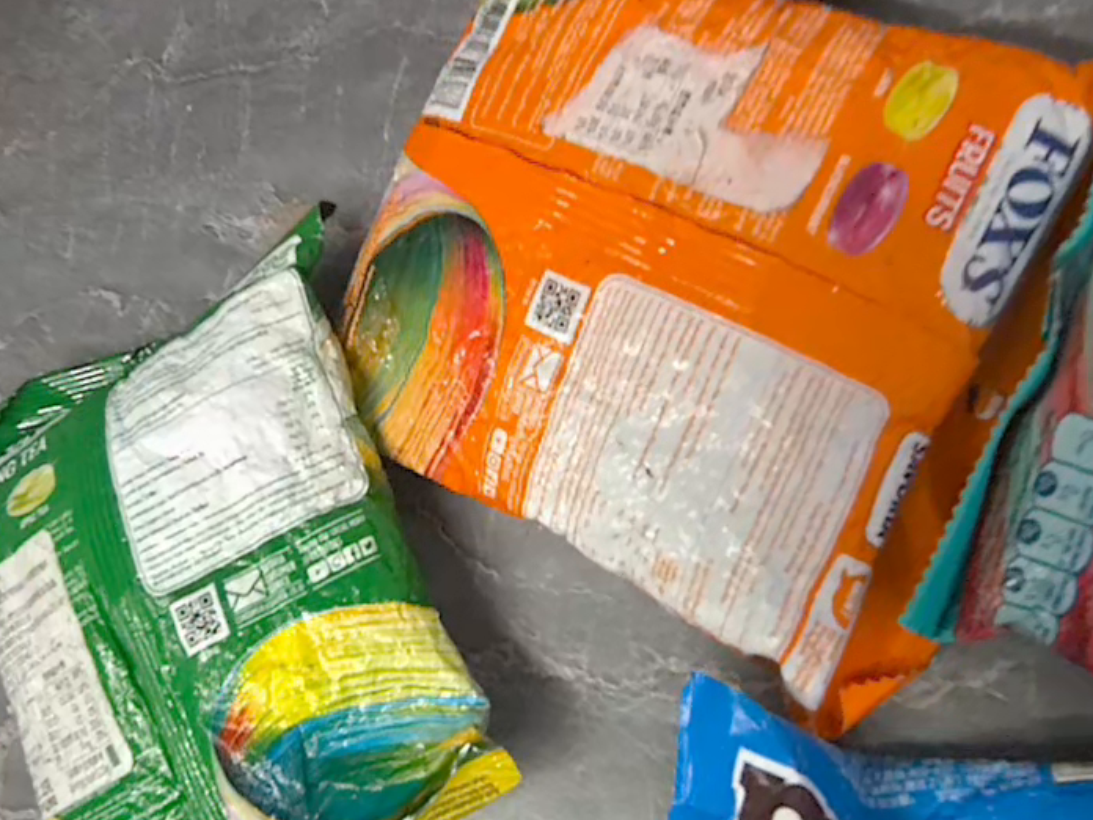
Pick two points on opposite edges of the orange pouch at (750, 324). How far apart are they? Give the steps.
Actual size ≈ 13.1 cm
Opposite edges: (385, 203), (963, 395)
Size in pixels = √((963 - 385)² + (395 - 203)²) = 609 px
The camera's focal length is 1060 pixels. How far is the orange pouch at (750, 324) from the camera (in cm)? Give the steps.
Distance = focal length · actual size / size in pixels = 1060 · 13.1 / 609 = 22.8 cm
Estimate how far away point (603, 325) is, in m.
0.216
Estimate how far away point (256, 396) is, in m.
0.243
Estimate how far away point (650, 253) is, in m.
0.214
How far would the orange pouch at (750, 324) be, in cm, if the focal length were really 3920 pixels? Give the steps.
Distance = focal length · actual size / size in pixels = 3920 · 13.1 / 609 = 84.3 cm
